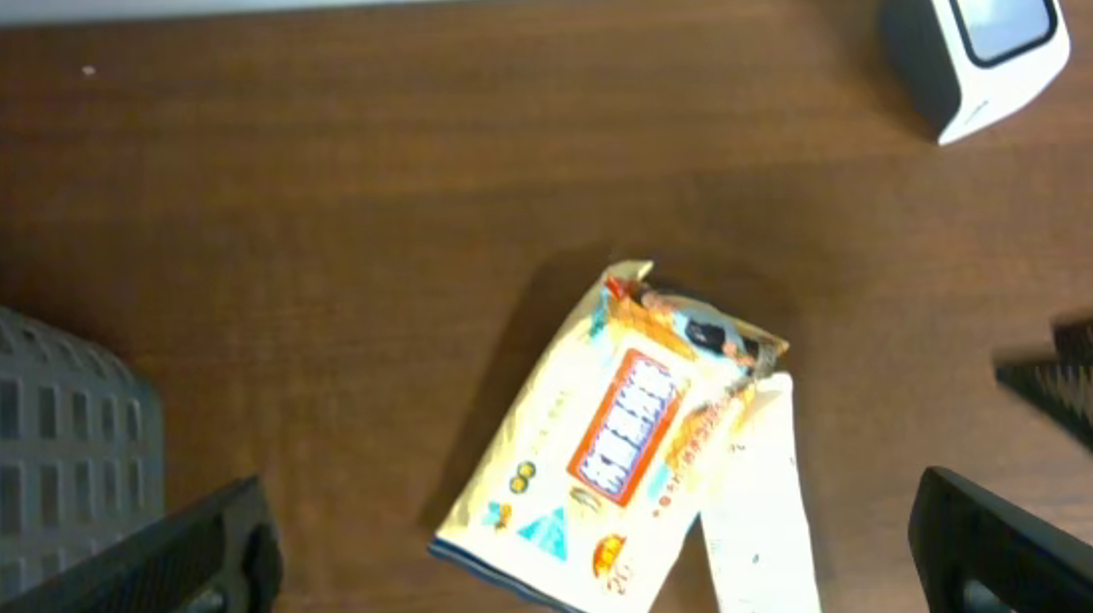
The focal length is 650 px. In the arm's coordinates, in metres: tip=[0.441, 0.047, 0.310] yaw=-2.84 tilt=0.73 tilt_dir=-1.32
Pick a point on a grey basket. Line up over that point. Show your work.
Grey basket: at (58, 408)
Where the gripper would land: (573, 472)
Gap right in the picture ~ -0.245 m
Gap up in the picture ~ 0.026 m
Picture right, in the arm's axes = (cos(yaw), sin(yaw)) = (cos(-2.84), sin(-2.84)) = (-0.955, -0.297)
Picture up, in the arm's axes = (-sin(yaw), cos(yaw)) = (0.297, -0.955)
Move = gap right * picture right + gap up * picture up = -0.245 * (-0.955, -0.297) + 0.026 * (0.297, -0.955) = (0.242, 0.048) m
New position = tip + move = (0.441, 0.047) + (0.242, 0.048) = (0.683, 0.095) m
Distance to move = sqrt(0.242**2 + 0.048**2) = 0.247 m
Lined up already (within 0.02 m)? 0.247 >= 0.02, so no
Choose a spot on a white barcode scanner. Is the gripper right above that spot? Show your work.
White barcode scanner: at (974, 32)
Where the gripper would land: (573, 472)
Gap right in the picture ~ 0.246 m
Gap up in the picture ~ 0.270 m
Picture right, in the arm's axes = (cos(yaw), sin(yaw)) = (cos(-2.84), sin(-2.84)) = (-0.955, -0.297)
Picture up, in the arm's axes = (-sin(yaw), cos(yaw)) = (0.297, -0.955)
Move = gap right * picture right + gap up * picture up = 0.246 * (-0.955, -0.297) + 0.270 * (0.297, -0.955) = (-0.155, -0.331) m
New position = tip + move = (0.441, 0.047) + (-0.155, -0.331) = (0.286, -0.284) m
Distance to move = sqrt((-0.155)**2 + (-0.331)**2) = 0.365 m
Lined up (within 0.02 m)? 0.365 >= 0.02, so no
